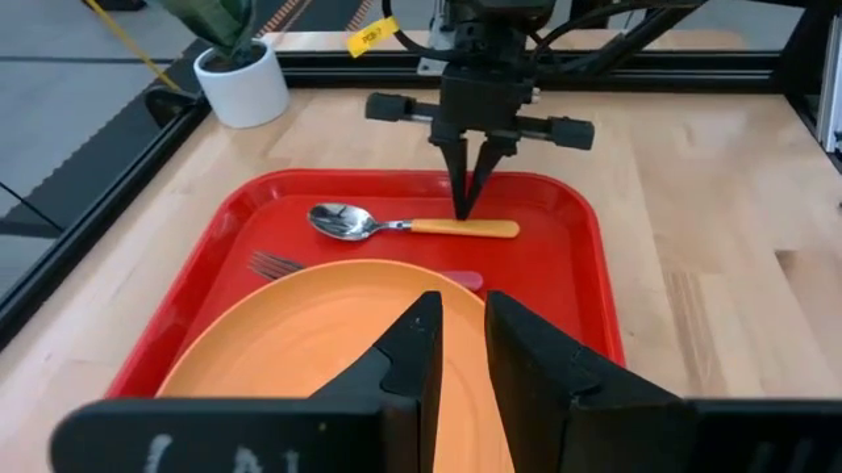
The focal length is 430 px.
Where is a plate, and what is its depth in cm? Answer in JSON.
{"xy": [284, 340], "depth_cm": 32.2}
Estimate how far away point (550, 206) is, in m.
0.399
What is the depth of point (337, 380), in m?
0.063
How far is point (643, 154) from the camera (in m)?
0.446
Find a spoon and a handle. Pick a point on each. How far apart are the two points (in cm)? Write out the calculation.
Spoon: pixel (344, 221), depth: about 40.5 cm
Handle: pixel (495, 229), depth: about 38.3 cm
Offset in the image plane: about 14.0 cm
Depth offset = 40.5 - 38.3 = 2.2 cm
Total distance = sqrt(offset in the image plane^2 + depth offset^2) = sqrt(14.0^2 + 2.2^2) = 14.2 cm
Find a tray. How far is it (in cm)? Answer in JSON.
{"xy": [542, 267], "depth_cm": 36.2}
